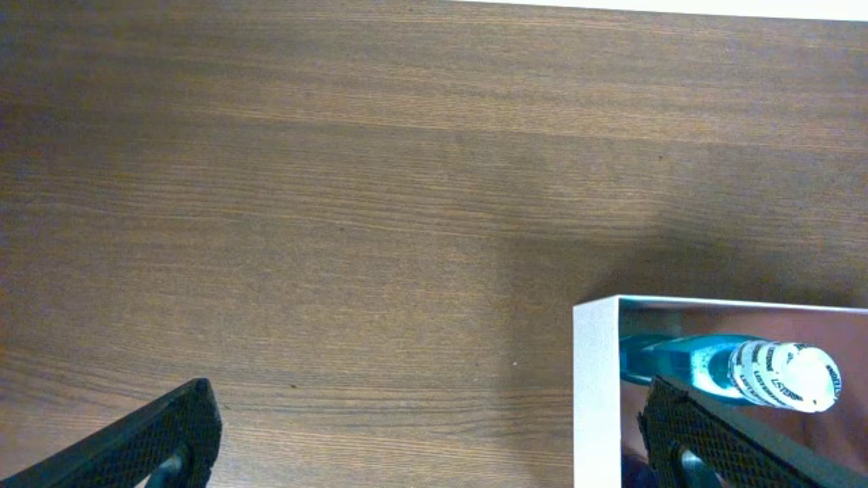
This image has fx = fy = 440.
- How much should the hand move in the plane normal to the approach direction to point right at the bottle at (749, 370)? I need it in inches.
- Right: 6.4 inches / down: 3.4 inches
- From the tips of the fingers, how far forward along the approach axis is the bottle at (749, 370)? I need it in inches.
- 4.1 inches
